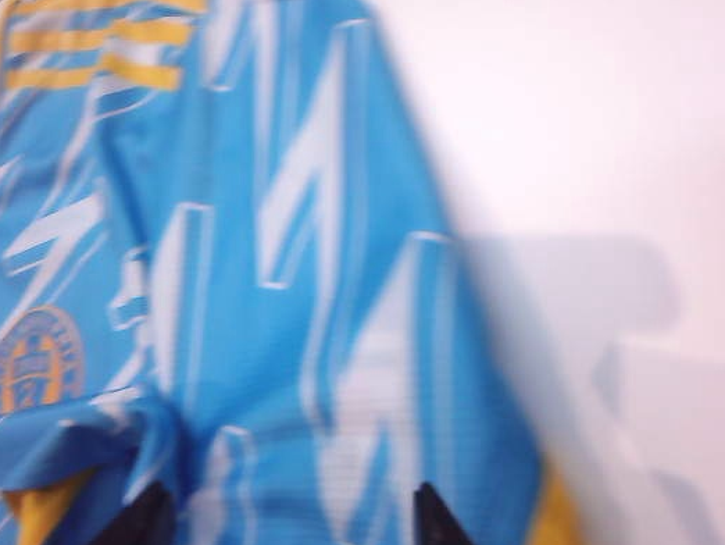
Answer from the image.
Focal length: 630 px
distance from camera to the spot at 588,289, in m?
0.18 metres
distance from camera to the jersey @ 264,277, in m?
0.23 metres
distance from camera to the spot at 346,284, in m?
0.21 metres
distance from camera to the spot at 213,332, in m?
0.24 metres
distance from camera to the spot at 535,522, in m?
0.17 metres
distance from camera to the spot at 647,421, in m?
0.16 metres
